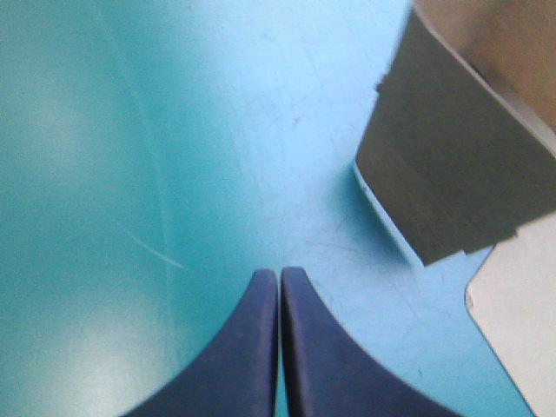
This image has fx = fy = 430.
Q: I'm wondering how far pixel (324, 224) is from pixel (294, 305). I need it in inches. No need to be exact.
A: Close to 10 inches.
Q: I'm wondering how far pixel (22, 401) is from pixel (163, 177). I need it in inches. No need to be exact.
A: Close to 8 inches.
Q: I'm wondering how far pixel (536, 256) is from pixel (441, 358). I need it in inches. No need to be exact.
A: Close to 4 inches.
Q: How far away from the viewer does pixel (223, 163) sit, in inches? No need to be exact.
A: 14 inches.
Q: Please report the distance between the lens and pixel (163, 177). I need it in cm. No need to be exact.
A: 36 centimetres.
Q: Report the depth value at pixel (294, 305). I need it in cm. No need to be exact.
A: Looks like 9 centimetres.
